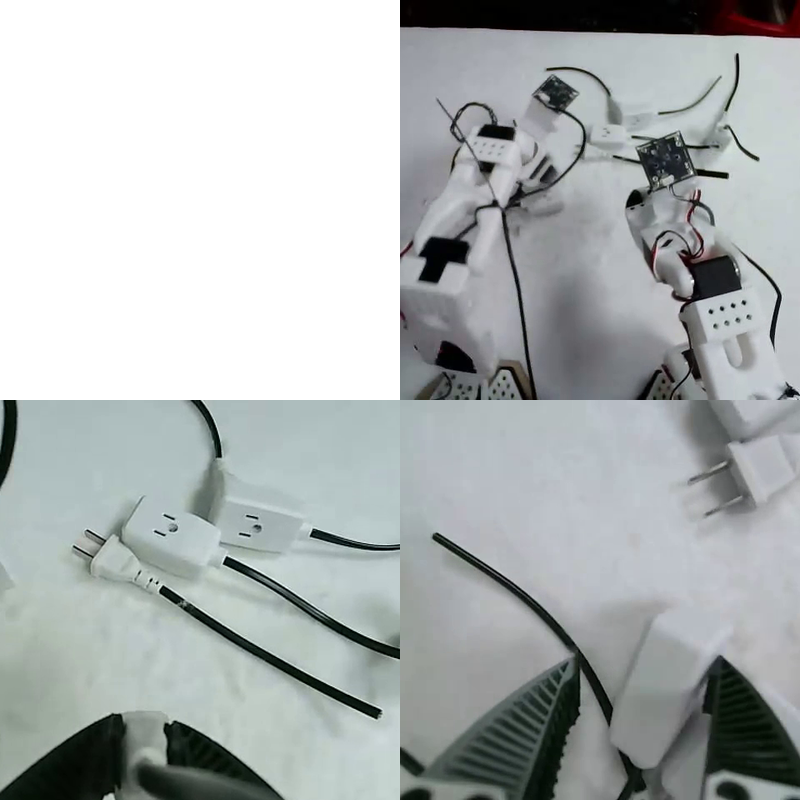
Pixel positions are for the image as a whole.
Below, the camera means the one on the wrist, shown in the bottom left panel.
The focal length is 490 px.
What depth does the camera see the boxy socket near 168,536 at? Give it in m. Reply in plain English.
The depth of the boxy socket near 168,536 is 0.259 metres.
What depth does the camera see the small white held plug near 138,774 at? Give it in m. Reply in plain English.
The depth of the small white held plug near 138,774 is 0.113 metres.
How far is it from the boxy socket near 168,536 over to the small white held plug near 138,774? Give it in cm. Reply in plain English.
Going straight from the boxy socket near 168,536 to the small white held plug near 138,774 covers 17.1 centimetres.
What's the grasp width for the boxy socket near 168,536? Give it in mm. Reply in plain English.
Side to side, the width of the boxy socket near 168,536 is about 32 millimetres.
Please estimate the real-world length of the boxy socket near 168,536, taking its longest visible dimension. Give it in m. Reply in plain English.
The actual length of the boxy socket near 168,536 is close to 0.050 metres.
